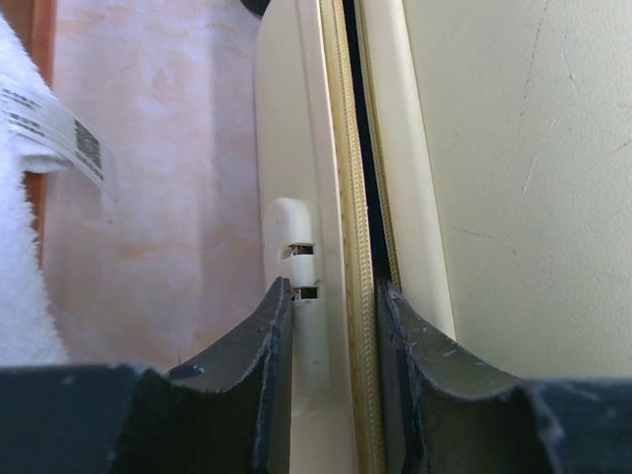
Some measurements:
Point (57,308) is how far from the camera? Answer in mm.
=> 195 mm.
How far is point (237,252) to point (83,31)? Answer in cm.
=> 14.7 cm.
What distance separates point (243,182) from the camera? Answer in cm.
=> 26.1 cm.
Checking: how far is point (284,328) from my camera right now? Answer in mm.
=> 102 mm.
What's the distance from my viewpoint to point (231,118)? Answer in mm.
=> 271 mm.
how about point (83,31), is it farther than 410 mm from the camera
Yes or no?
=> No.
